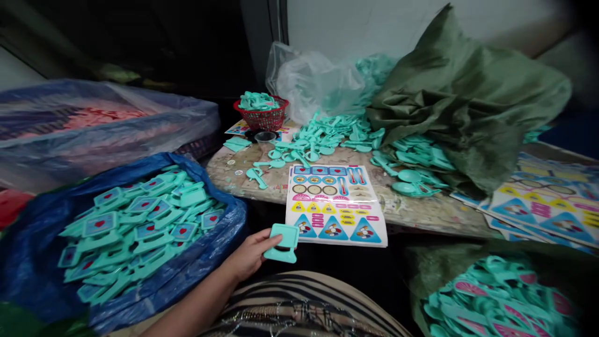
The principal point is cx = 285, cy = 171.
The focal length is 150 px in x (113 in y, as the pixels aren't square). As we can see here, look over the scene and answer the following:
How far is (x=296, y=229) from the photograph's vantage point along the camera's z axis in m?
0.295

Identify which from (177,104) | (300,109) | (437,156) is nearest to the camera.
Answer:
(437,156)

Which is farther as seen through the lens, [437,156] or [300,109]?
[300,109]

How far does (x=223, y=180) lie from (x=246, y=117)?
31.0 cm

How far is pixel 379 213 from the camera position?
32.5 cm

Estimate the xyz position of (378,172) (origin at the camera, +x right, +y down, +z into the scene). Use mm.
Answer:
(262, 2, 413)

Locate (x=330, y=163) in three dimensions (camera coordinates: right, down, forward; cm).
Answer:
(13.6, -3.8, 45.0)

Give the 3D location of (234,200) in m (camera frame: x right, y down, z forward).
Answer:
(-0.114, 0.084, 0.328)

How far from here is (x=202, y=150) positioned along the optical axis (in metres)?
0.769

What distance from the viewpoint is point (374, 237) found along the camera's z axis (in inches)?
12.04

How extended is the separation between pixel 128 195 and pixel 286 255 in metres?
0.429

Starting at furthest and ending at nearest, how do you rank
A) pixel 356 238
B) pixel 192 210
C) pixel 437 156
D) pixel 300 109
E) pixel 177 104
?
pixel 177 104
pixel 300 109
pixel 437 156
pixel 192 210
pixel 356 238

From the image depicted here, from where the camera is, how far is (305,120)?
54.6 cm

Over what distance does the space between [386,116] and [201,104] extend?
0.754m

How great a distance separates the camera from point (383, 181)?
393 mm

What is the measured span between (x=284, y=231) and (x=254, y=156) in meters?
0.316

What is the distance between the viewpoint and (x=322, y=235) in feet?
1.037

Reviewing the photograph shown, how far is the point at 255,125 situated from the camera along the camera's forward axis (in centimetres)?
53.2

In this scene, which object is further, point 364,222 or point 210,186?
point 210,186

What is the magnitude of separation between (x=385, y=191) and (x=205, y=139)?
819 millimetres

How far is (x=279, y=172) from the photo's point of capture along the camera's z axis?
432mm

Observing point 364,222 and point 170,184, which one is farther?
point 170,184

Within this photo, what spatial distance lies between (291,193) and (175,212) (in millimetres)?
274
